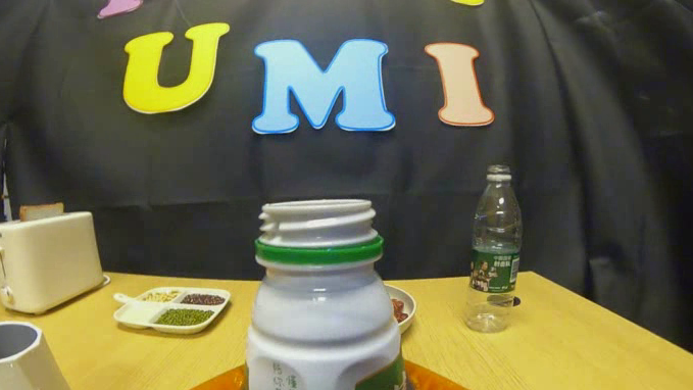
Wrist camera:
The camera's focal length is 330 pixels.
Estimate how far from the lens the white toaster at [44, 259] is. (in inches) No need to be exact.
14
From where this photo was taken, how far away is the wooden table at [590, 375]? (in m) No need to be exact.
0.22
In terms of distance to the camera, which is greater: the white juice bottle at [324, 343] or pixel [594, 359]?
pixel [594, 359]
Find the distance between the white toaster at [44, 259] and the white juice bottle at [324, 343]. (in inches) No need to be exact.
22
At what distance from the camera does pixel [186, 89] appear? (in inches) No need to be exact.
30
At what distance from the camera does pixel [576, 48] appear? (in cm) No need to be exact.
74
